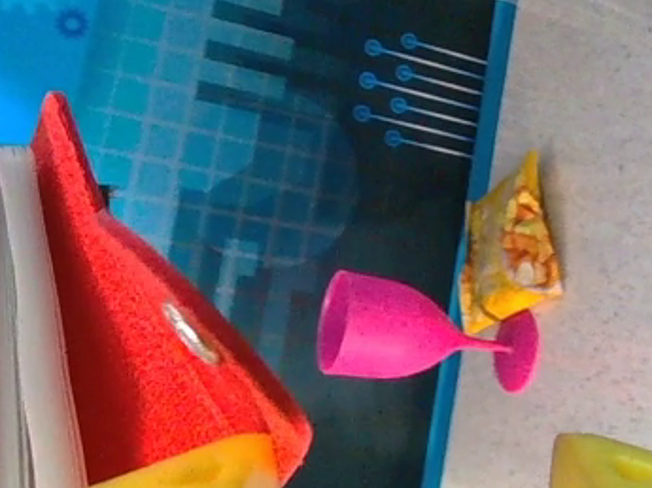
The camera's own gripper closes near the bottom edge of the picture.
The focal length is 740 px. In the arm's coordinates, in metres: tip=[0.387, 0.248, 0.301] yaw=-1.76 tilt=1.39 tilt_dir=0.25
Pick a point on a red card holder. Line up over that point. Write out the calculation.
Red card holder: pixel (167, 379)
Going straight down, the gripper lands: right of the image
Error right in the image ≈ -0.016 m
Error up in the image ≈ 0.014 m
Image right, in the arm's axes = (cos(yaw), sin(yaw)) = (cos(-1.76), sin(-1.76)) = (-0.188, -0.982)
Image up, in the arm's axes = (-sin(yaw), cos(yaw)) = (0.982, -0.188)
Move = error right × image right + error up × image up = -0.016 × (-0.188, -0.982) + 0.014 × (0.982, -0.188) = (0.017, 0.013) m
Goal = tip + move = (0.387, 0.248) + (0.017, 0.013) = (0.404, 0.261) m
Distance to move = √(0.017² + 0.013²) = 0.021 m
Lined up to begin with (within 0.02 m)? 0.021 ≥ 0.02, so no
